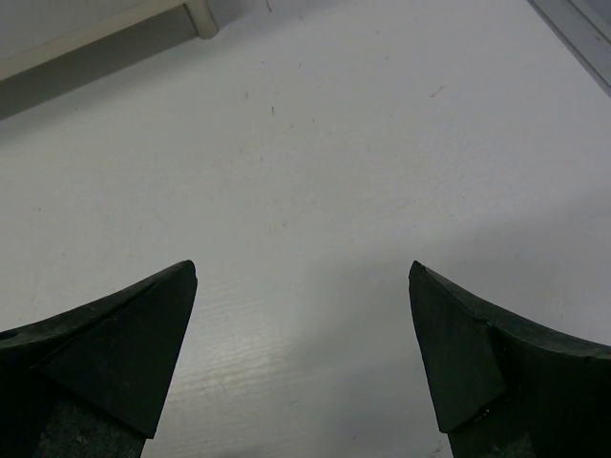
Q1. How far from the tips of my gripper is the leg (inches)?
A1. approximately 14.5 inches

